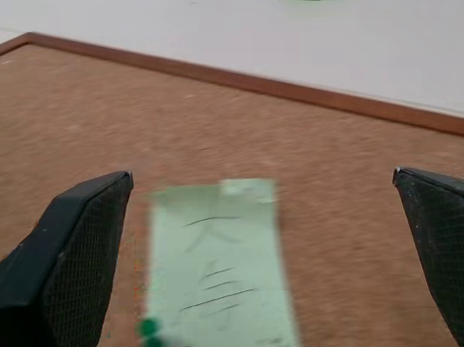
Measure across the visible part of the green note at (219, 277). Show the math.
Real span ~ 5.1 cm
Edges: (146, 284), (284, 271)
Span in pixels = sqrt((284 - 146)**2 + (284 - 271)**2) = 139 px
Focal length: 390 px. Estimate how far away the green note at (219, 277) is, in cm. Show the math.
Depth = focal length * real span / span in pixels = 390 * 5.1 / 139 = 14.3 cm
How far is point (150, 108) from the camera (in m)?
0.247
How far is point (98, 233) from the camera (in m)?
0.078
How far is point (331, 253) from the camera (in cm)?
15.3
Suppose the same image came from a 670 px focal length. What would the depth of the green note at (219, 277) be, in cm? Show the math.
Depth = focal length * real span / span in pixels = 670 * 5.1 / 139 = 24.6 cm
